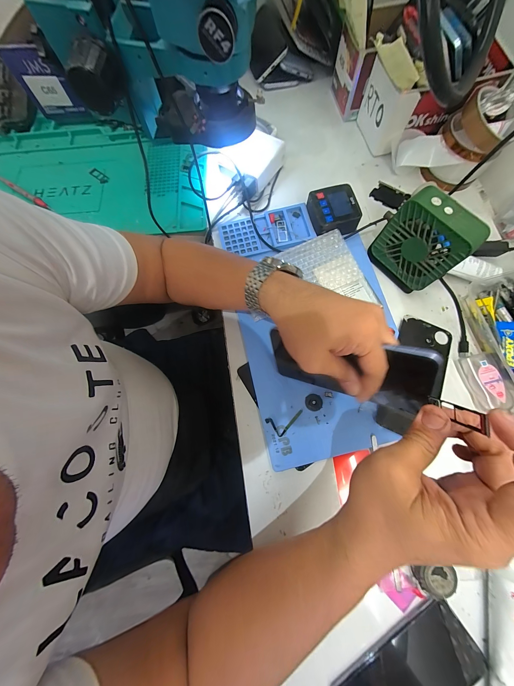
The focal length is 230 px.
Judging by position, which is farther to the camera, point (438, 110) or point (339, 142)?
point (339, 142)

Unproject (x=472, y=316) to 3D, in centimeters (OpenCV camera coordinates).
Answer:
(31.5, -3.8, 33.2)

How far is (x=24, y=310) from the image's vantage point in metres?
0.18

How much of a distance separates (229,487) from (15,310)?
43.7 centimetres

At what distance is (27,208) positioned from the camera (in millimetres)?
197

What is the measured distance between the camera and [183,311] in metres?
1.16

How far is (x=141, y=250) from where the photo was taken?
0.32m

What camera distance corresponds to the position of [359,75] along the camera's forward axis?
0.37m

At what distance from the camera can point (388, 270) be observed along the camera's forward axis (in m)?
0.34

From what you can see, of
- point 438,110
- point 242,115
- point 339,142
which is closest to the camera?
point 242,115

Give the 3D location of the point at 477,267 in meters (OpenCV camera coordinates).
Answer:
(0.318, -0.107, 0.327)

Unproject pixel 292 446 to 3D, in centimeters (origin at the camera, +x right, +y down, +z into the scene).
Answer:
(4.7, 13.5, 30.0)

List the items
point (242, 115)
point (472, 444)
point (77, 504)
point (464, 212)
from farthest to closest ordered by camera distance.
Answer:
1. point (242, 115)
2. point (464, 212)
3. point (77, 504)
4. point (472, 444)

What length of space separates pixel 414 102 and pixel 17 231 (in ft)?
1.73

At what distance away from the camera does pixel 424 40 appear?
256 mm

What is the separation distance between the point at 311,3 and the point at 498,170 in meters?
0.51

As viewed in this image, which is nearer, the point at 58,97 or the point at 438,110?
the point at 438,110

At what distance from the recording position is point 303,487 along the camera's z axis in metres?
0.29

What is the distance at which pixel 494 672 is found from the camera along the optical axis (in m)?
0.23

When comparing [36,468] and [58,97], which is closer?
[36,468]

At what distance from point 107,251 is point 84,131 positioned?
0.41 m

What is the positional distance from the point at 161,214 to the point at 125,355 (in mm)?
254

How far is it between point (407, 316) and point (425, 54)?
30.7 cm
